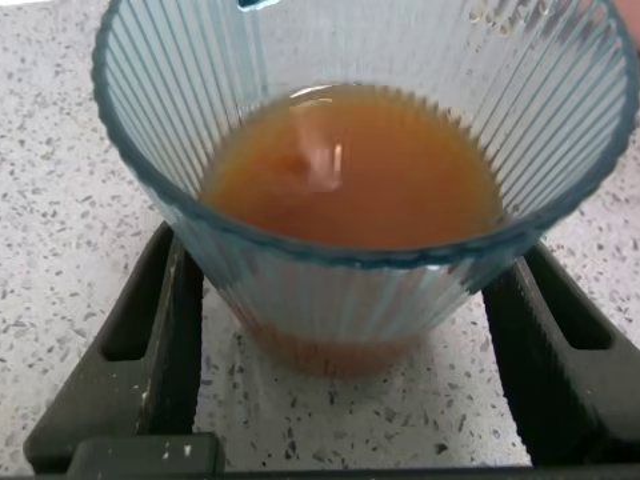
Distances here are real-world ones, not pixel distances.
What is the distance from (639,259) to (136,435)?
0.188 m

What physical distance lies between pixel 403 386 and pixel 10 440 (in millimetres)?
131

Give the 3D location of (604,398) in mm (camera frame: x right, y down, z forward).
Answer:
(46, 25, 70)

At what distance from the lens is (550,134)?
91 millimetres

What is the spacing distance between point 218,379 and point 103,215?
8.8 cm

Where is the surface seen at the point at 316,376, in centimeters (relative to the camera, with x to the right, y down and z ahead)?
(-0.1, 4.6, 14.5)

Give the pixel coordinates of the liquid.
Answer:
(351, 167)

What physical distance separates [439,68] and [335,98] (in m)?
0.031

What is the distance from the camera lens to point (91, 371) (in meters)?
0.073

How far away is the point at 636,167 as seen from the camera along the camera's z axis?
0.194 meters

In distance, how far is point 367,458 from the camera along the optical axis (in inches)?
5.34

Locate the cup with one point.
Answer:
(364, 287)

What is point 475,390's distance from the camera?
0.146m

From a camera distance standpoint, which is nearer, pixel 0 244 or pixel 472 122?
pixel 472 122

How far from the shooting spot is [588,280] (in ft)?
0.547

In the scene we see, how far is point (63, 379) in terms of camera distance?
0.146 meters

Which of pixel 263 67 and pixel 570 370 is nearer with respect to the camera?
pixel 570 370

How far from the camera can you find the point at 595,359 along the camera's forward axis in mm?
77

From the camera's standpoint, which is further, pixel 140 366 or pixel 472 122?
pixel 472 122
